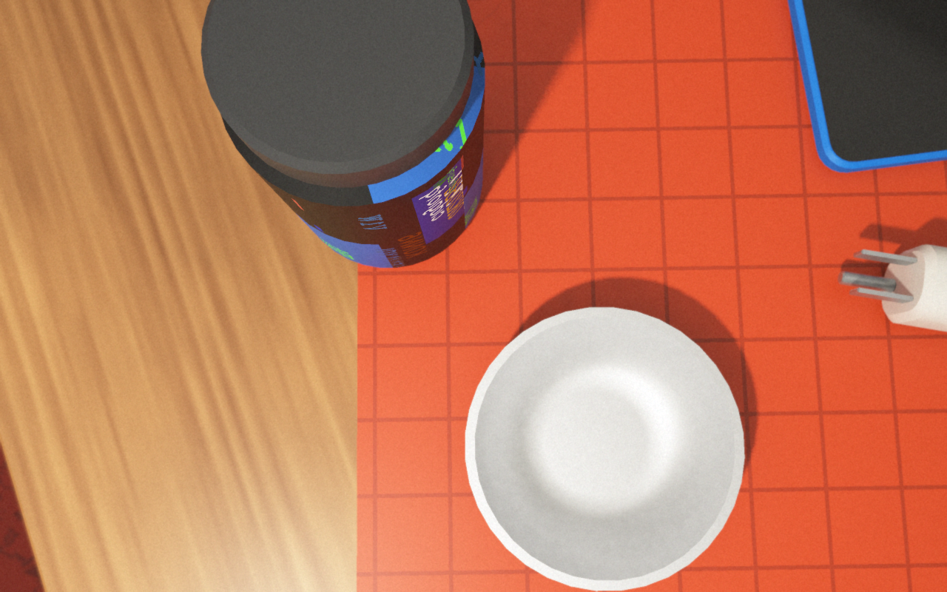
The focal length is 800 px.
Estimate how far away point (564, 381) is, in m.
0.273
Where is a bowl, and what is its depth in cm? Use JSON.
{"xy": [604, 448], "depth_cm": 27.1}
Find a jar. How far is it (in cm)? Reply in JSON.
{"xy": [356, 115], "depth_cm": 17.2}
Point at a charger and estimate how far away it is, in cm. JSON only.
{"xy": [908, 285], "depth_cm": 26.2}
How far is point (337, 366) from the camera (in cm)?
27.9
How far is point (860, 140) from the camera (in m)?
0.280
